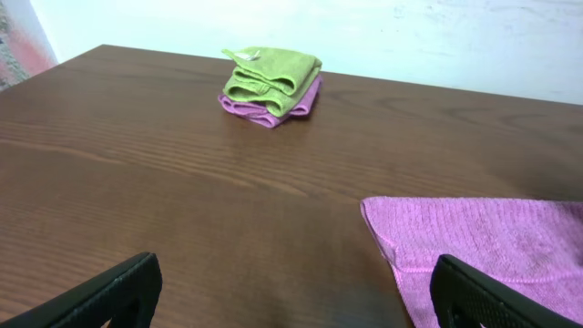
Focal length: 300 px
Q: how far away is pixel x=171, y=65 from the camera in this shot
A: It's about 0.590m away.
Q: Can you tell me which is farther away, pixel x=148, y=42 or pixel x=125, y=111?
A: Pixel x=148, y=42 is further away.
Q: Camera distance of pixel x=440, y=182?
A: 0.359m.
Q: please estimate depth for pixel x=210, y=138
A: Its depth is about 0.406m.
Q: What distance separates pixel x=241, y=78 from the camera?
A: That's 0.417m.
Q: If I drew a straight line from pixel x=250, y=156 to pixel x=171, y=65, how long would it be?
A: About 0.340m apart.
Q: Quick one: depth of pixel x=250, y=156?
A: Pixel x=250, y=156 sits about 0.381m away.
